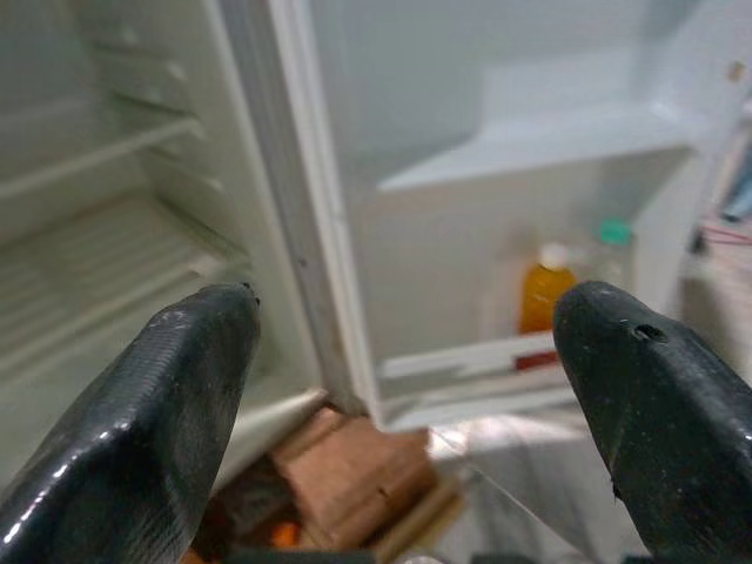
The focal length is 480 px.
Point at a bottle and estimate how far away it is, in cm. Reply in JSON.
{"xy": [612, 264], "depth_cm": 57.4}
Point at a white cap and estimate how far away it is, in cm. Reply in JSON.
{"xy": [555, 255], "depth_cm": 54.1}
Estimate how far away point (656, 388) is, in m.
0.07
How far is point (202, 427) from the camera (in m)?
0.07
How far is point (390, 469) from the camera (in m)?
0.72
